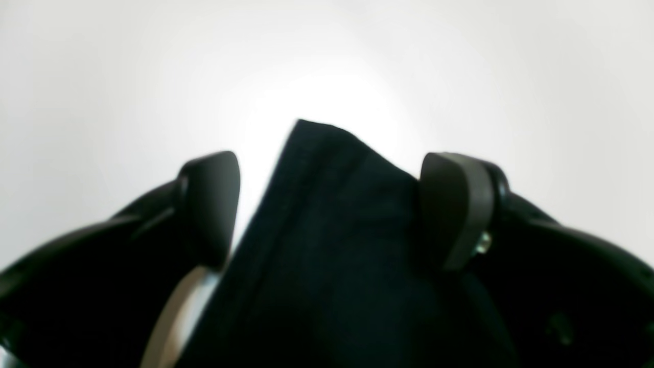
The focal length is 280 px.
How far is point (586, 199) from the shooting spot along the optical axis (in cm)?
15.6

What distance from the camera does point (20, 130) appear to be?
0.116m

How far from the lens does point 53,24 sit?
0.391 feet

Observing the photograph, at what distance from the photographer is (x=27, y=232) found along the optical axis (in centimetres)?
11.1

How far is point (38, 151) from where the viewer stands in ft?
0.383

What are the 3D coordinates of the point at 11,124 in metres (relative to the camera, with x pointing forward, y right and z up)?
(0.115, -0.137, 0.027)

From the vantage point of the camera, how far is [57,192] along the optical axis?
11.6 cm

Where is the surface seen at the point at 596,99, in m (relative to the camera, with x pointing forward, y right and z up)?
(0.164, 0.158, 0.052)

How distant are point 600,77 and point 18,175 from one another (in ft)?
1.001

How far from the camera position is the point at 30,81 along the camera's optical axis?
11.7 centimetres

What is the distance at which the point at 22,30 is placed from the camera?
0.115 meters

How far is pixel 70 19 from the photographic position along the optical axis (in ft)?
0.399

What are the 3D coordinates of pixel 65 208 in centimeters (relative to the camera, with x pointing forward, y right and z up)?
(11.5, -11.2, -0.9)
